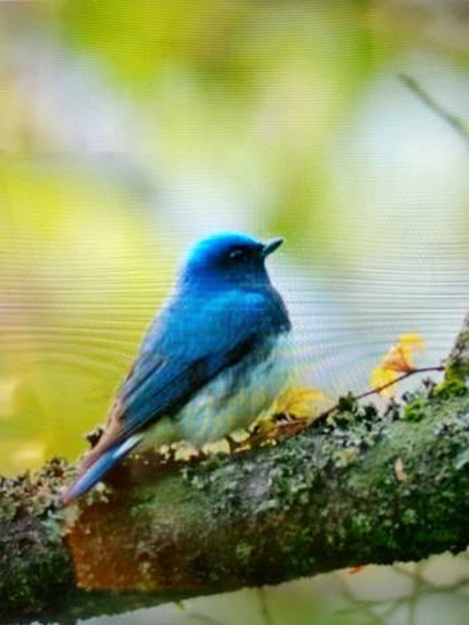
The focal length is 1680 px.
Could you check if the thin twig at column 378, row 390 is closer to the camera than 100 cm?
Yes
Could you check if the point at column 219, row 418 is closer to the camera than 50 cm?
No
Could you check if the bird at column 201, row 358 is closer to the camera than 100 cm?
Yes
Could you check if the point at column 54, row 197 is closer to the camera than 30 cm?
No
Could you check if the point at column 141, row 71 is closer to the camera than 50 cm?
No
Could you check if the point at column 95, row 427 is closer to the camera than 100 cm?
Yes
